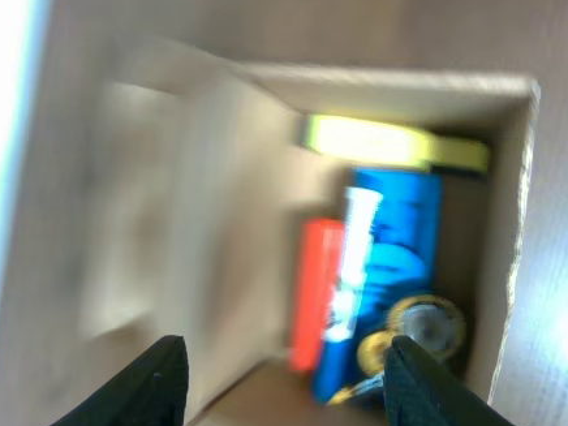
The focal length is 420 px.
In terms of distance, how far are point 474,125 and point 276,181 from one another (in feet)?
0.407

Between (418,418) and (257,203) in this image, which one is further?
(257,203)

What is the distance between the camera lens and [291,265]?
30.9 cm

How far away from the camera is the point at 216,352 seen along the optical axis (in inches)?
9.56

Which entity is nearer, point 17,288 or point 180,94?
point 180,94

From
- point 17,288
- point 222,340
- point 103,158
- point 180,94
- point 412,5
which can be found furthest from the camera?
point 17,288

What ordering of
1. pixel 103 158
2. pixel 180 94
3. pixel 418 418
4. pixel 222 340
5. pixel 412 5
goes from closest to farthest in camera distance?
1. pixel 418 418
2. pixel 222 340
3. pixel 412 5
4. pixel 180 94
5. pixel 103 158

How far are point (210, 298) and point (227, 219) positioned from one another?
44 millimetres

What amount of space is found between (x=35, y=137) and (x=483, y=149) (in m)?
0.388

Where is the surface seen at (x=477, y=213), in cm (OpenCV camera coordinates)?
(12.1, 0.0, 26.5)

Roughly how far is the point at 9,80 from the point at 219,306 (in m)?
0.339

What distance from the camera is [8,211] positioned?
0.412m

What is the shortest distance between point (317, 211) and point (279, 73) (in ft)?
0.389

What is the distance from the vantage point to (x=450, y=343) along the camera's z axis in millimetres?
237

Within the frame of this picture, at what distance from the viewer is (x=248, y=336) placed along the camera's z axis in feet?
0.928

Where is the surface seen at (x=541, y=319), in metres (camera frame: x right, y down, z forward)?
(0.155, 0.064, 0.254)

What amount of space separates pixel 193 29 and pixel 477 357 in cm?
30.7

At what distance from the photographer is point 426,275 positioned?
25.3cm

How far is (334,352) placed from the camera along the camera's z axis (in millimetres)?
256

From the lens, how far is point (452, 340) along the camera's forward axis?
236 mm

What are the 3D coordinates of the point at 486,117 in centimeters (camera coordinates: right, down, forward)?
(10.7, -5.0, 22.1)

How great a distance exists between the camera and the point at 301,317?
26.9 centimetres
